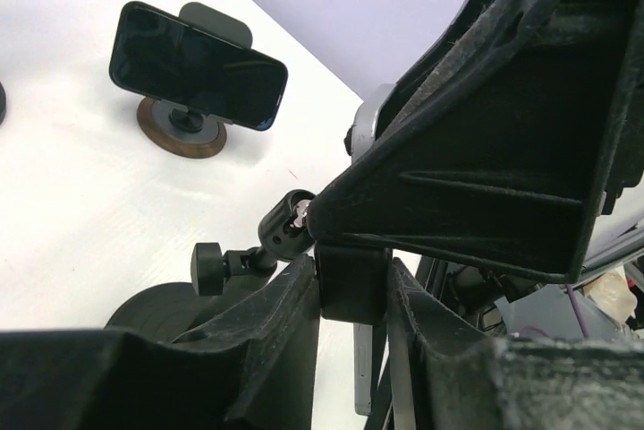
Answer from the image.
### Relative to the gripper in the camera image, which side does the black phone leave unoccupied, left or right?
Right.

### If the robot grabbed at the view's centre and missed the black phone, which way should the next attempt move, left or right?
Left.

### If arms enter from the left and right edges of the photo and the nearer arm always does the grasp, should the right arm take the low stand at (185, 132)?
No.

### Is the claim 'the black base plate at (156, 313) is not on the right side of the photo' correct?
Yes.

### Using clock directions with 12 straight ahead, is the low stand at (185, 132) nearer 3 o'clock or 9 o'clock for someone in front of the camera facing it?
3 o'clock.

